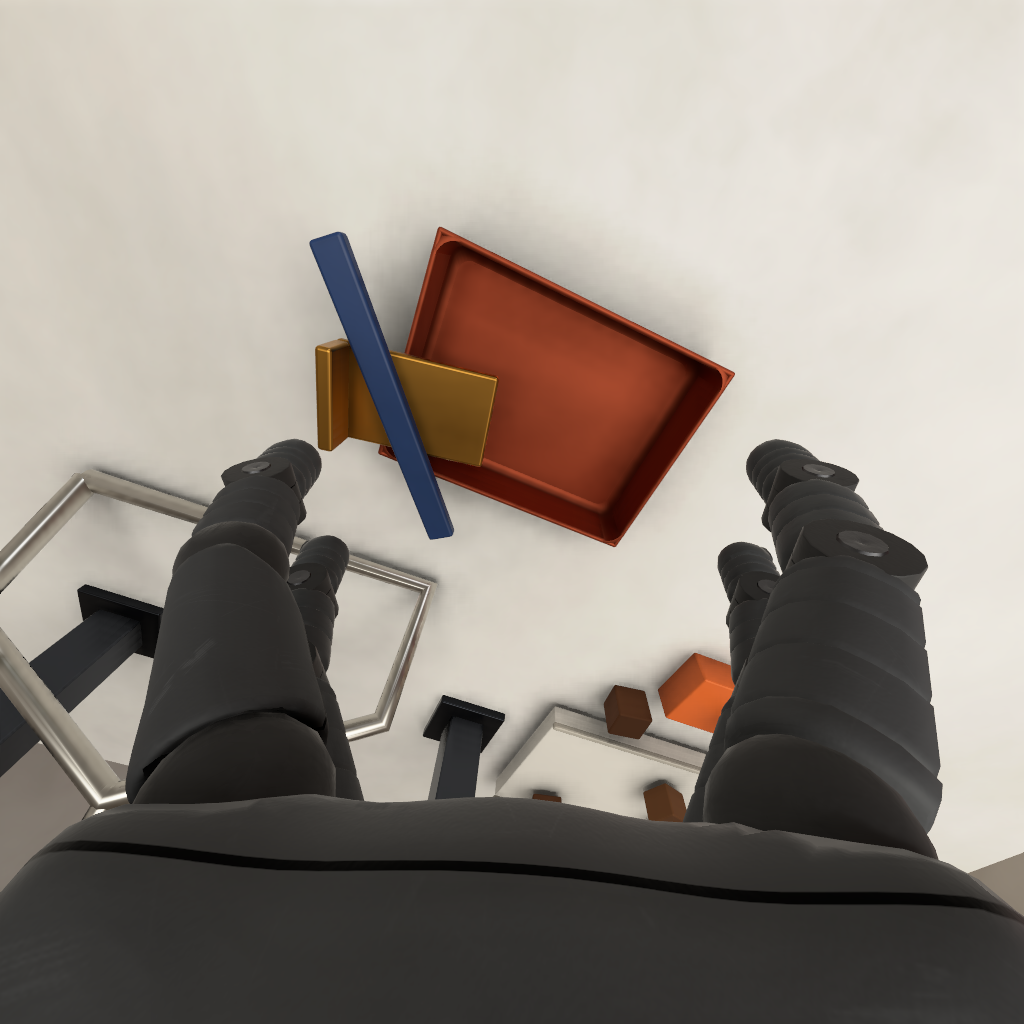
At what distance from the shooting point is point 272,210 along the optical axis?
214mm

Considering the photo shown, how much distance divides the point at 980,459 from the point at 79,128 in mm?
544

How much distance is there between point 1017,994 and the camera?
0.02 metres

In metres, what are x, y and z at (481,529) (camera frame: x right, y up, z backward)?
(-0.023, -0.013, -0.309)

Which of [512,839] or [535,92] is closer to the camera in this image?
[512,839]

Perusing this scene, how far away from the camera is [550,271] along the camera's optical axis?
22.1 cm

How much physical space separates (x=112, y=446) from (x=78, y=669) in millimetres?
187

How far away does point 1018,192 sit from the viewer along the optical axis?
0.635 ft

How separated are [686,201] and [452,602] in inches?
12.16

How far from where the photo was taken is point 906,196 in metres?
0.20

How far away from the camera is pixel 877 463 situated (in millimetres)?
265

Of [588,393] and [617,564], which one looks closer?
[588,393]

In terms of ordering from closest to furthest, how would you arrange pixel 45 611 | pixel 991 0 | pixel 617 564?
pixel 991 0 → pixel 617 564 → pixel 45 611

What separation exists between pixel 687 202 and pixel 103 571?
51.4 cm

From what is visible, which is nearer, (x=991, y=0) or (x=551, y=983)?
(x=551, y=983)

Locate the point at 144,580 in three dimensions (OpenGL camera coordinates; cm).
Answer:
(-32.4, -6.0, -35.6)

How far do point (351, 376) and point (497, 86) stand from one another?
0.15 metres

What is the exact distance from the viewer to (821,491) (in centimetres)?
8.8

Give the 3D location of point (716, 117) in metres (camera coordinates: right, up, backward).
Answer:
(0.094, 0.182, -0.186)

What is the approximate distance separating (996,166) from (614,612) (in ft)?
1.06

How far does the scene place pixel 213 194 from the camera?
212 mm

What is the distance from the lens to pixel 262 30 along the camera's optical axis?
180 millimetres

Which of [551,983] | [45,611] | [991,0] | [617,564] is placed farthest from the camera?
[45,611]
